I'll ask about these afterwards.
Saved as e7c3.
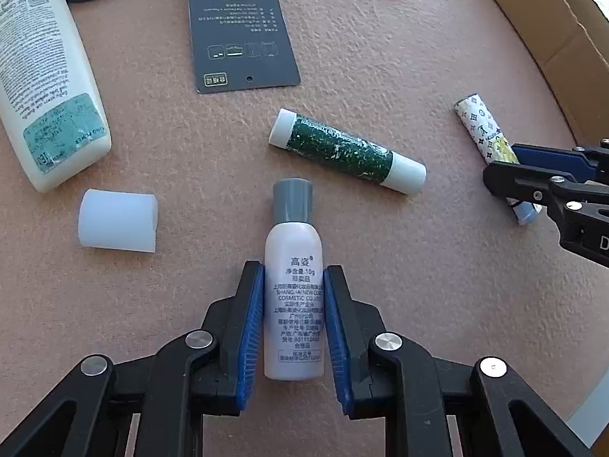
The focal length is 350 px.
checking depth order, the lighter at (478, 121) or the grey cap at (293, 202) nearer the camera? the grey cap
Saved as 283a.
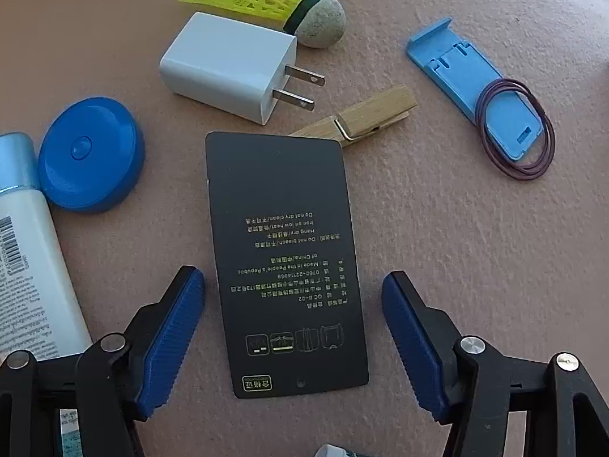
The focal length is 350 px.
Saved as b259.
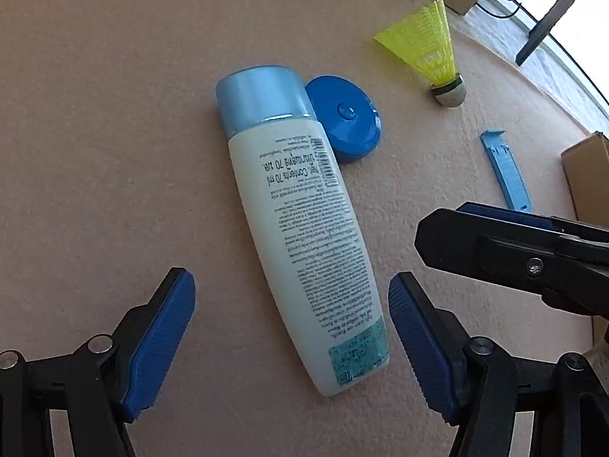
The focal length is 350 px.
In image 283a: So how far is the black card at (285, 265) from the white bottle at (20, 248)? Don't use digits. ten centimetres
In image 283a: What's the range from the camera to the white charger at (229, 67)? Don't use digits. twelve centimetres
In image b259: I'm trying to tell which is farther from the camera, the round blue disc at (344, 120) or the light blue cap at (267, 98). the round blue disc
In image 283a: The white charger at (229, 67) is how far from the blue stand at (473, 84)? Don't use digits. eleven centimetres
